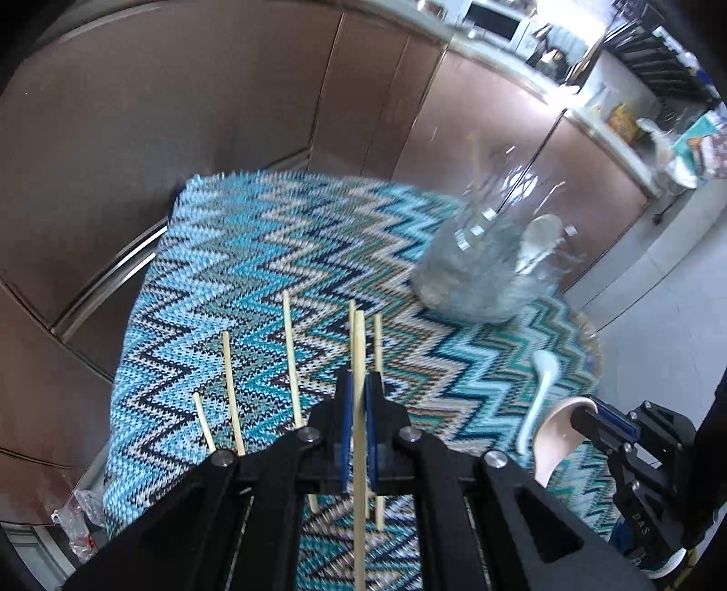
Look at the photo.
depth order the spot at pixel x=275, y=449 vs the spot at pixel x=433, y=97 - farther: spot at pixel x=433, y=97
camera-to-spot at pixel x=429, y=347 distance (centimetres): 27.1
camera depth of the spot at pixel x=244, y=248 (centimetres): 27.8
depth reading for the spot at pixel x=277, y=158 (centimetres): 45.2
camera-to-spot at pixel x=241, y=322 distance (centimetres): 23.5
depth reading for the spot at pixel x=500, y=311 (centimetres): 28.0
